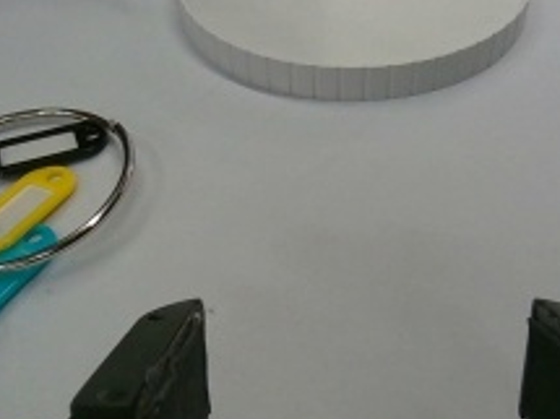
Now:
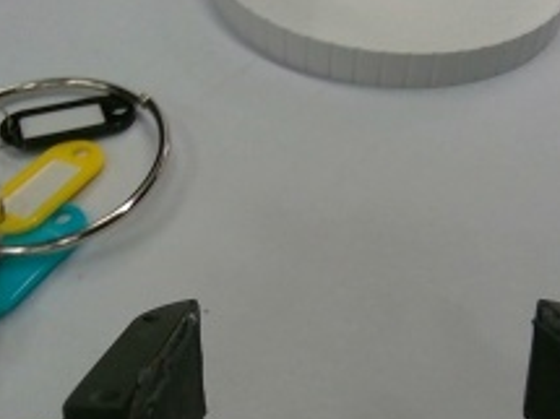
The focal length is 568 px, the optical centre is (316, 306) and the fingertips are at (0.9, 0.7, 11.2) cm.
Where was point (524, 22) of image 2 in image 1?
[481, 30]
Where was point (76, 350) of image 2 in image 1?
[44, 359]
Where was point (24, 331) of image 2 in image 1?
out of view
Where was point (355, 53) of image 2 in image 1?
[314, 70]
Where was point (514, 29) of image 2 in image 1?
[470, 38]
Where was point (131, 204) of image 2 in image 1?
[98, 218]
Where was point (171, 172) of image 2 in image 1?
[137, 190]
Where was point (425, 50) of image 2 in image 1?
[382, 63]
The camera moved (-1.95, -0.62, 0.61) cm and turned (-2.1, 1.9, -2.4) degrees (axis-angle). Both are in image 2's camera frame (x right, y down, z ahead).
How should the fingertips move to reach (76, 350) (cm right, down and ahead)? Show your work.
Same point in image 1: (44, 359)
Lens distortion: small
Corrected for the turn = (44, 359) rotated by (2.1, -1.9, 2.4) degrees = (20, 327)
Disparity in x = 20 - 76 = -56 px
Pixels from centre = 20 - 316 = -296 px
Depth = (focal length * move right - pixels from centre * move ahead) / disparity = (568 * (-1.95) - (-296) * 0.61) / (-56) = (-1107.6 - (-180.56)) / (-56) = -927.04 / (-56) = 16.6 cm
Right of the camera = (x - centre x) * depth / focal length = (76 - 316) * 16.6 / 568 = -7.0 cm
Down from the camera = (y - centre y) * depth / focal length = (350 - 306) * 16.6 / 568 = 1.3 cm
Offset = (right, down, depth) - fingertips = (-7.0, 1.3, 16.6) - (0.9, 0.7, 11.2) = (-7.9, 0.6, 5.4) cm
Would closing now pinch that exact spot? no
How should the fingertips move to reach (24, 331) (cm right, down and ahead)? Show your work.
Same point in image 1: out of view, so can't triangulate
Estimated depth ≈ 16.4 cm
Right of the camera = (x - centre x) * depth / focal length = (24 - 316) * 16.4 / 568 = -8.4 cm
Down from the camera = (y - centre y) * depth / focal length = (331 - 306) * 16.4 / 568 = 0.7 cm
Offset = (right, down, depth) - fingertips = (-8.4, 0.7, 16.4) - (0.9, 0.7, 11.2) = (-9.3, 0.0, 5.2) cm
Would closing now pinch that exact spot? no
